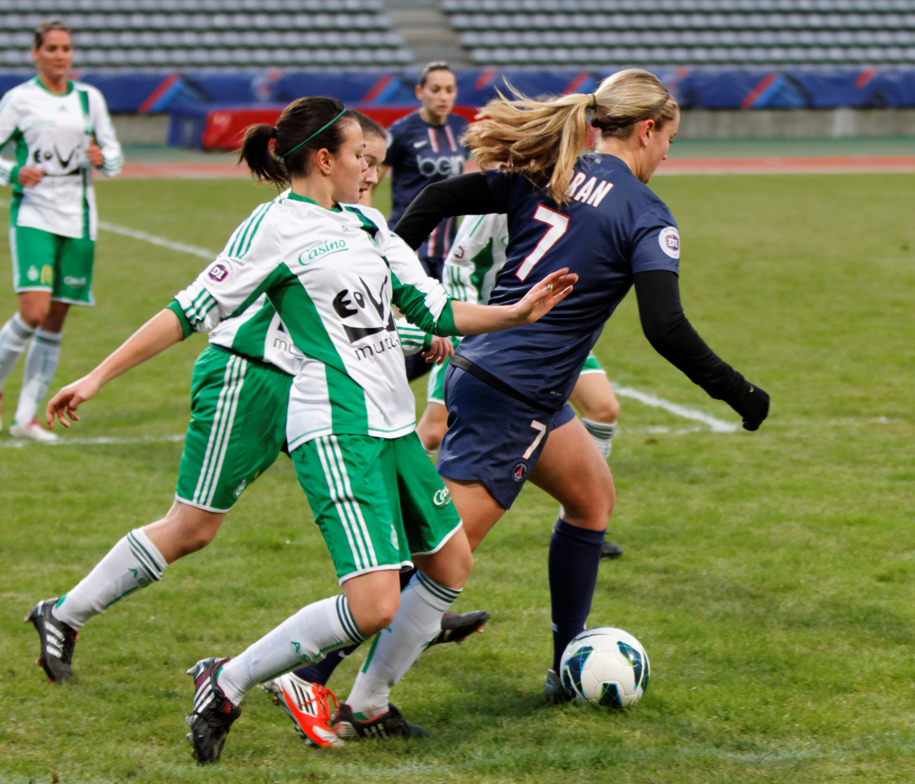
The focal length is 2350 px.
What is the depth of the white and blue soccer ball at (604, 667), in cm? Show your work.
Opposite edges: (559, 669), (649, 669)
Real size ≈ 28.4 cm
Size in the image = 649 - 559 = 90 px
Depth = focal length · real size / size in the image = 2350 · 28.4 / 90 = 741.6 cm
